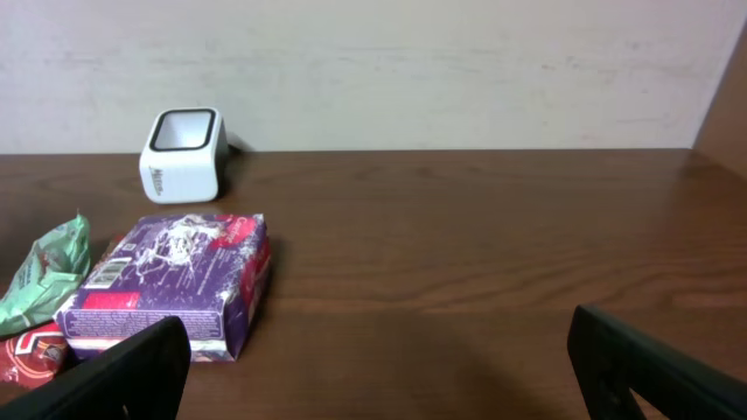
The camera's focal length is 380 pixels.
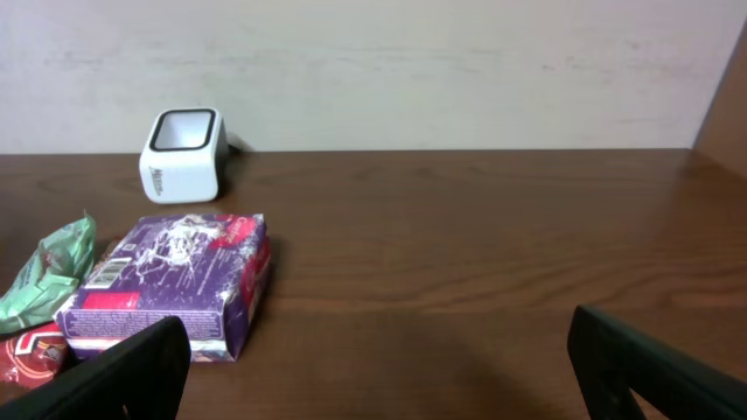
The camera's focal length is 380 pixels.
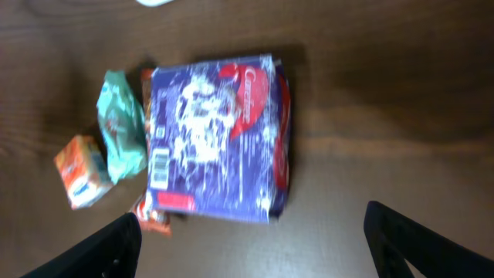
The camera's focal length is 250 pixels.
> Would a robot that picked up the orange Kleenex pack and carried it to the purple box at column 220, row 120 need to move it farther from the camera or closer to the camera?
closer
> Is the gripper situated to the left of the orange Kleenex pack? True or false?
false
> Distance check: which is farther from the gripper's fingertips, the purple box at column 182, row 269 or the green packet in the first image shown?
the green packet
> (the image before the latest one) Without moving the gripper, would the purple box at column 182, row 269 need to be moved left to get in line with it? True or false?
false
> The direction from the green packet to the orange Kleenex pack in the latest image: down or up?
down
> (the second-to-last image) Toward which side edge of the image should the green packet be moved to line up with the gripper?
right
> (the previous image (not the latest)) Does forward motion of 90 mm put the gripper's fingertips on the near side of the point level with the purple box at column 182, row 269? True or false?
true
